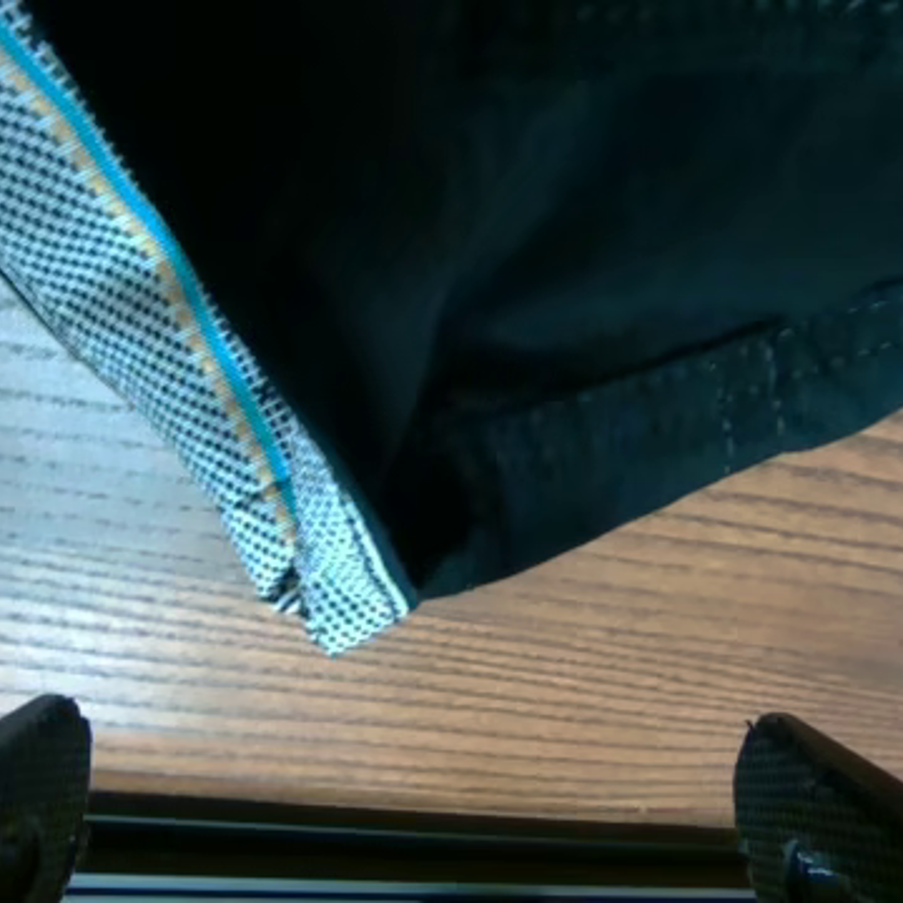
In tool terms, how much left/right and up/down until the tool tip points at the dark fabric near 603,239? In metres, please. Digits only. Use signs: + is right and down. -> [0.027, -0.049]
